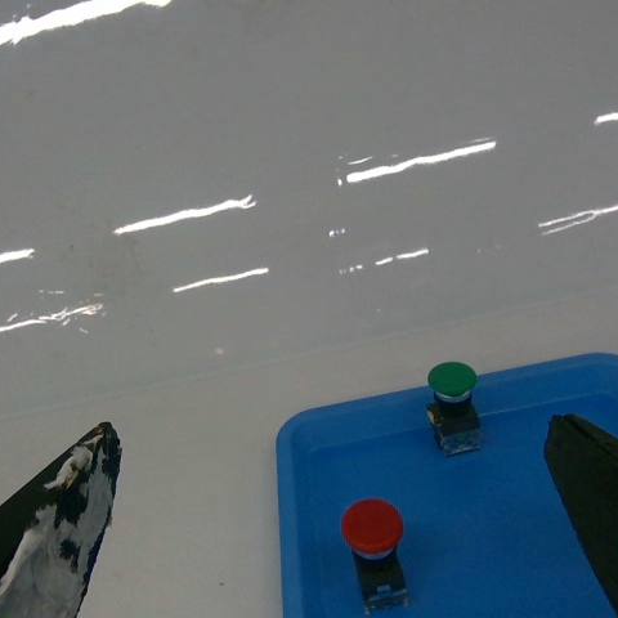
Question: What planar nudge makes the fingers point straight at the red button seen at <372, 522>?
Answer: right 4.4 cm / down 20.0 cm

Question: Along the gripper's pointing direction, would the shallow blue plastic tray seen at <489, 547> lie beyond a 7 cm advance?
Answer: yes

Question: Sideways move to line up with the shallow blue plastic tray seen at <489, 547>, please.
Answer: right 13.5 cm

